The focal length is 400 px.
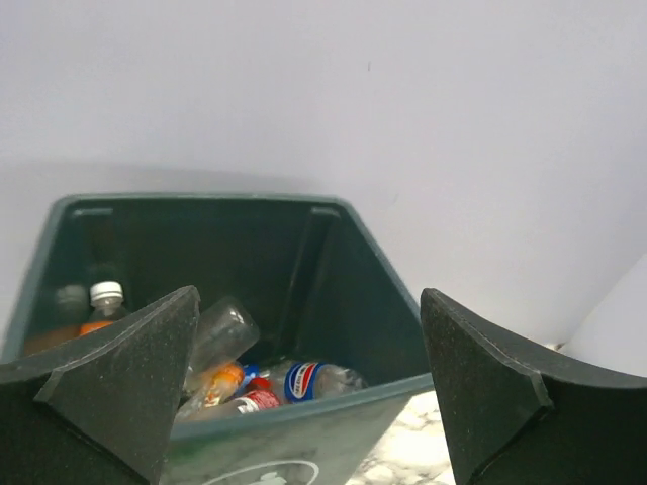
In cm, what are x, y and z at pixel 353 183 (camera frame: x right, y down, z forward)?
(3.6, -8.8, 54.3)

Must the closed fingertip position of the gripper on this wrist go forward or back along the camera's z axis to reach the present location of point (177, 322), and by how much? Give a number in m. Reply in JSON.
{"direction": "back", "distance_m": 0.021}

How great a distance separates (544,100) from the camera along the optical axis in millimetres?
521

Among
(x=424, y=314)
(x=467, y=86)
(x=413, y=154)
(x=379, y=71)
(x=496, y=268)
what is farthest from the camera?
(x=496, y=268)

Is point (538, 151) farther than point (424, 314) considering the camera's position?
Yes

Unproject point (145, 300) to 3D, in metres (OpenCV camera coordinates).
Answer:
(-0.222, 0.065, 0.482)

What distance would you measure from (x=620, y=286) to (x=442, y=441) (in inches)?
19.42

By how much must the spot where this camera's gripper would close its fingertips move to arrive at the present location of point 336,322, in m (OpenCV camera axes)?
(0.018, 0.074, 0.340)

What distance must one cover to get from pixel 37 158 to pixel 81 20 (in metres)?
0.160

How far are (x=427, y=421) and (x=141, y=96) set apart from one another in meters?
0.635

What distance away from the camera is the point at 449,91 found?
48.9 centimetres

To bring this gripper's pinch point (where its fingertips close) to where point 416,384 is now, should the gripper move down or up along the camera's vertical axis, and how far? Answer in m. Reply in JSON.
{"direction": "down", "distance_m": 0.085}

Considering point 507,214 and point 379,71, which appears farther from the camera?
point 507,214

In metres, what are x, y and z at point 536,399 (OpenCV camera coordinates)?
(0.036, 0.026, 0.067)

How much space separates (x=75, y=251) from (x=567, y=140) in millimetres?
639

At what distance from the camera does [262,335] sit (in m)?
0.599

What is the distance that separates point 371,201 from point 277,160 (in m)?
0.150

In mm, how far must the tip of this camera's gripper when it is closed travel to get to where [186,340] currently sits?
46

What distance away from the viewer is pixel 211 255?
47.9 cm

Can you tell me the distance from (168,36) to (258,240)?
23.8cm

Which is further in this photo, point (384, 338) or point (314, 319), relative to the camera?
point (314, 319)

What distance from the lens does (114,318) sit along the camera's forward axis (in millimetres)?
416

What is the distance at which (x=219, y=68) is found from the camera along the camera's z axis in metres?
0.423

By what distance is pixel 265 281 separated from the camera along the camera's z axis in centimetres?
53.4

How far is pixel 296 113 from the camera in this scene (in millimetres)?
470

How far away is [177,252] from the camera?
459 millimetres

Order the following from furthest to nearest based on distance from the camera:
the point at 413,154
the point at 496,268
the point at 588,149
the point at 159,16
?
the point at 496,268, the point at 588,149, the point at 413,154, the point at 159,16
